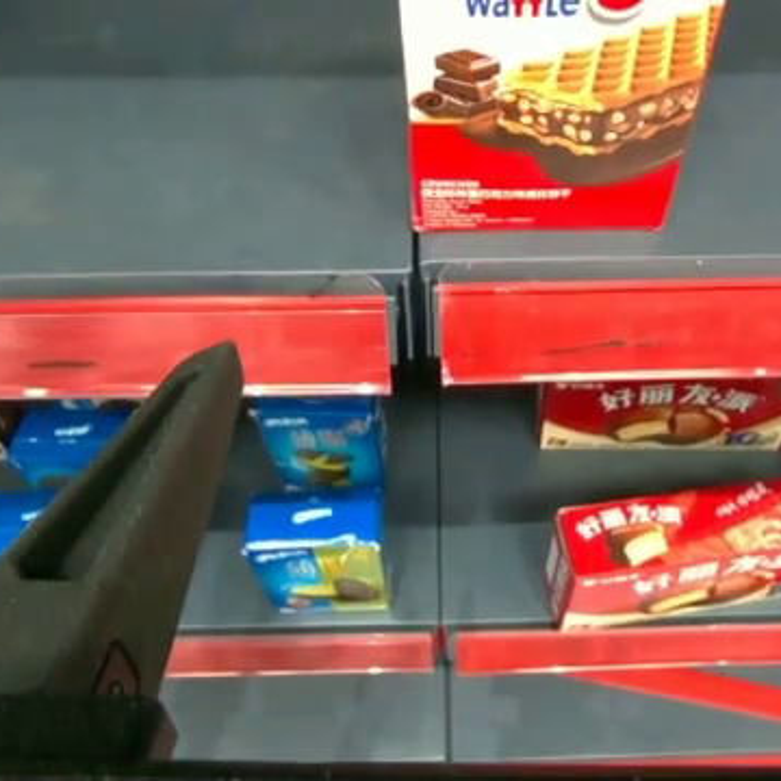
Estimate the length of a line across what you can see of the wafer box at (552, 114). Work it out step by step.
True size ≈ 9.9 cm
Edges: (408, 114), (695, 114)
Size in the image = 695 − 408 = 287 px
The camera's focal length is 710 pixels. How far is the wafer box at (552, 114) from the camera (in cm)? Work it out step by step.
Distance = focal length × true size / size in the image = 710 × 9.9 / 287 = 24.5 cm
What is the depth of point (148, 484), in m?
0.087
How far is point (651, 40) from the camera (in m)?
0.221
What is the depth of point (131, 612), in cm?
8.0
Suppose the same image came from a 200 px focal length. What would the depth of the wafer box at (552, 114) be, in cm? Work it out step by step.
Distance = focal length × true size / size in the image = 200 × 9.9 / 287 = 6.9 cm
